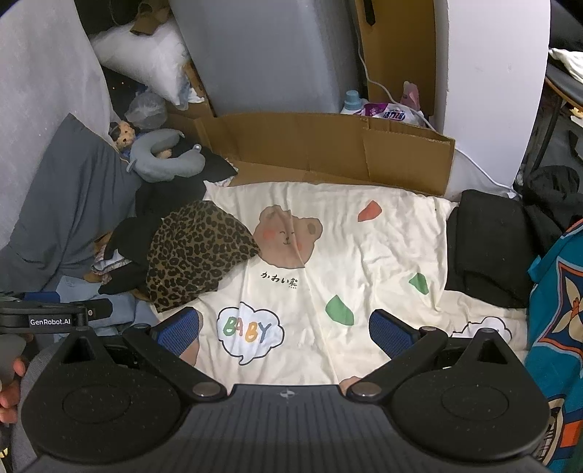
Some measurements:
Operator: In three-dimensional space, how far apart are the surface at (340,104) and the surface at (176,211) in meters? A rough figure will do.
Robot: 0.48
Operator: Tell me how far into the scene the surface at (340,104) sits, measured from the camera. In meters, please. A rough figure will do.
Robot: 0.62
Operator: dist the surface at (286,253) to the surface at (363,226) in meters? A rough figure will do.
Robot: 0.18
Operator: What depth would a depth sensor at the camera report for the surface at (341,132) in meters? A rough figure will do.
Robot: 0.64
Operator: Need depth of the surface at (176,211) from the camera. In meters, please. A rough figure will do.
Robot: 0.60
